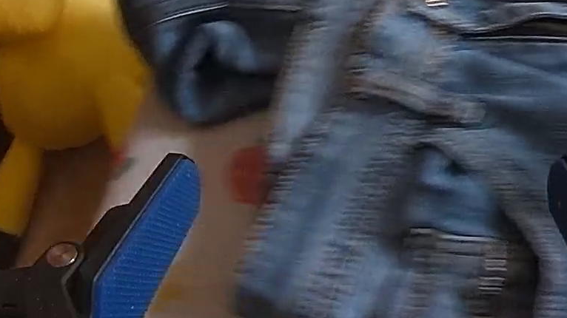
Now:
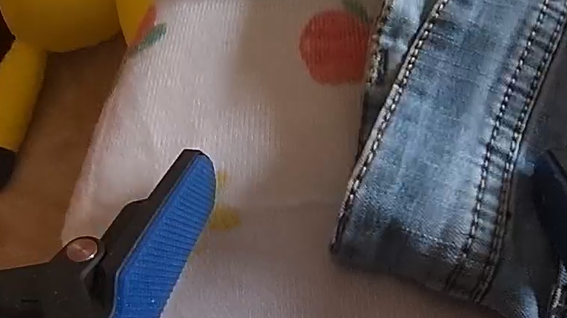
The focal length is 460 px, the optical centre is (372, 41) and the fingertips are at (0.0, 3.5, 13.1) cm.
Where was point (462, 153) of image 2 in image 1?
[309, 249]
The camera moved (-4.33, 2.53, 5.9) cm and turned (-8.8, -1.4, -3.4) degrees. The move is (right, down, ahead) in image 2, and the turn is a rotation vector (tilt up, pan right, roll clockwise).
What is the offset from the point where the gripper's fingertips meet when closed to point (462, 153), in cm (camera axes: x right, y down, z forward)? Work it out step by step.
Match in image 1: (309, 249)
Lens distortion: large, but it mostly cancels out here
With the camera's turn undone = (309, 249) rotated by (8.8, 1.4, 3.4) degrees = (314, 165)
Parallax in x = 314 - 462 = -148 px
Pixels from centre = 314 - 372 = -58 px
Depth = (focal length * move right - pixels from centre * move ahead) / parallax = (460 * (-4.33) - (-58) * 5.9) / (-148) = (-1991.8 - (-342.2)) / (-148) = -1649.6 / (-148) = 11.1 cm
Right of the camera: about 2.3 cm
Down from the camera: about 2.8 cm
Offset = (right, down, depth) - fingertips = (2.3, 2.8, 11.1) - (0.0, 3.5, 13.1) = (2.3, -0.7, -2.0) cm
Between the fingers? maybe
